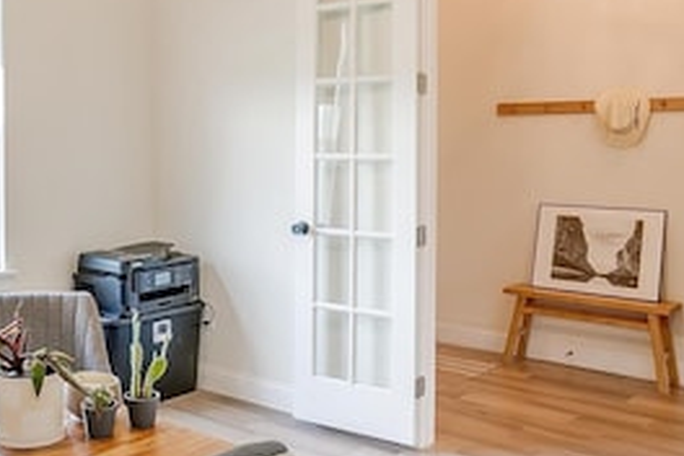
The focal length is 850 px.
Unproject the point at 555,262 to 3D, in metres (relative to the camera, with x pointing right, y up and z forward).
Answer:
(1.20, -0.18, 5.25)

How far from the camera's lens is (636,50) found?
499cm

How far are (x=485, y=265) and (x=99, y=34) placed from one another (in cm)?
281

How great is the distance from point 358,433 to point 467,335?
191cm

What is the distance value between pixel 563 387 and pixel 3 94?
3.22 metres

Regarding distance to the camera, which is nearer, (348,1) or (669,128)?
(348,1)

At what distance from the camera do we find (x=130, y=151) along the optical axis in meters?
4.38

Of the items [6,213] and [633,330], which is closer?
[6,213]

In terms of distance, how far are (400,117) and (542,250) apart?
2012 millimetres

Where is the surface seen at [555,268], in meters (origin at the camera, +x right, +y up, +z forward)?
(1.19, -0.21, 5.25)

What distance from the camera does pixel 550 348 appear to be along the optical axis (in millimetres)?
5332

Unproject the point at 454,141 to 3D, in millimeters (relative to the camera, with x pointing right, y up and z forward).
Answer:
(696, 574, 5638)

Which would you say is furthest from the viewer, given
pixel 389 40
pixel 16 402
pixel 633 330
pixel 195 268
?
pixel 633 330

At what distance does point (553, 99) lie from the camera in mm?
5285

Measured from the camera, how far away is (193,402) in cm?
426

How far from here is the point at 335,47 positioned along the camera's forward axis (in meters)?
3.81

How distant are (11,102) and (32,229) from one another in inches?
24.4

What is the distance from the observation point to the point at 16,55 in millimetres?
3725

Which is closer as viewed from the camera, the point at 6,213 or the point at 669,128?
the point at 6,213

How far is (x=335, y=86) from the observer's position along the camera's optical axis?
381cm

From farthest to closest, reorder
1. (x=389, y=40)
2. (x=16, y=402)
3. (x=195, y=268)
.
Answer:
(x=195, y=268)
(x=389, y=40)
(x=16, y=402)

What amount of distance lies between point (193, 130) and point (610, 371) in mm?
2669

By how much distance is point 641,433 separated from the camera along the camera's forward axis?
162 inches
